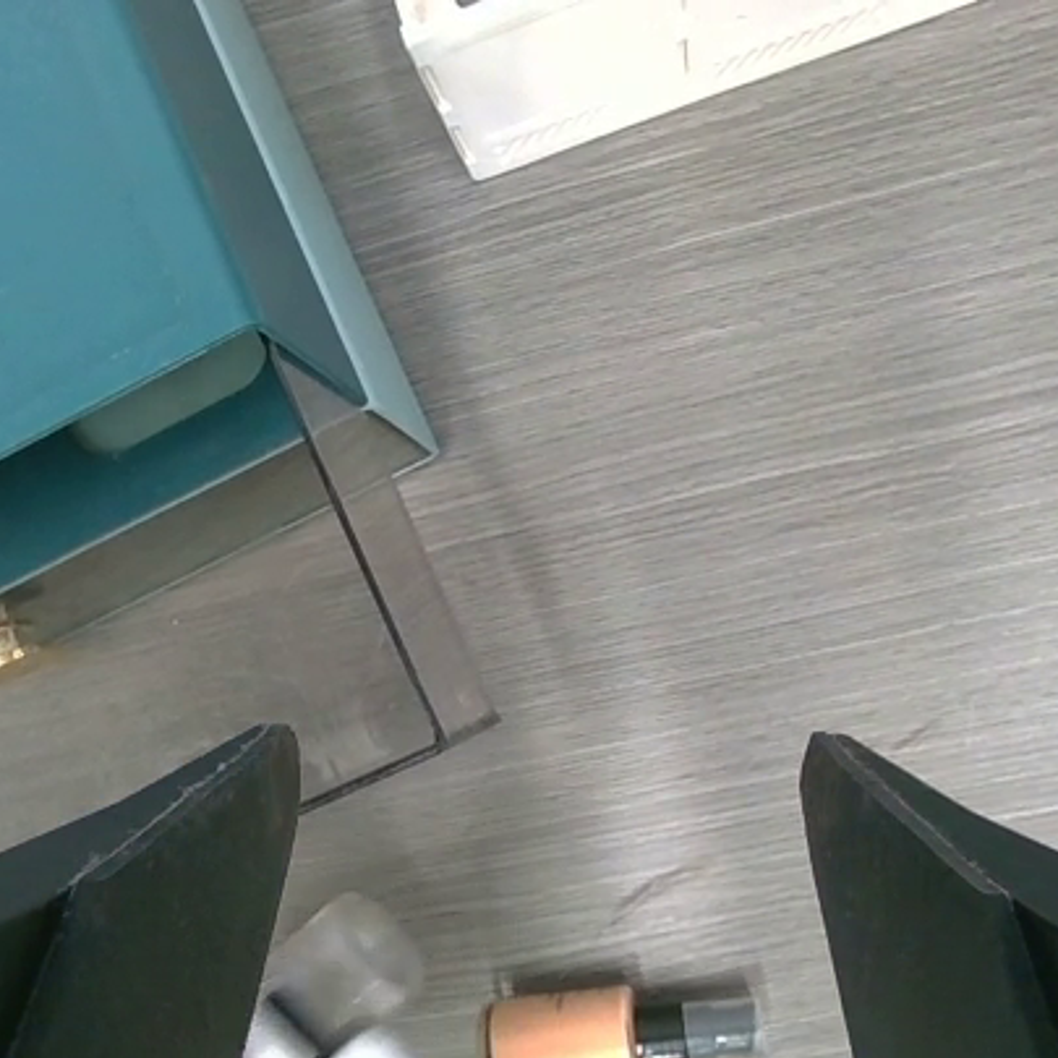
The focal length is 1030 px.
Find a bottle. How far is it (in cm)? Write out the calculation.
Position in the image: (586, 1046)
Opposite edges: (487, 1055), (755, 1031)
Apparent span = √((755 - 487)² + (1055 - 1031)²) = 269 px
Actual span ≈ 9.0 cm
Distance = focal length · actual span / apparent span = 1030 · 9.0 / 269 = 34.5 cm
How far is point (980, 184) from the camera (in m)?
0.356
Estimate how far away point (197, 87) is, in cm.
26.1
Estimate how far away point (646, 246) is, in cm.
37.1
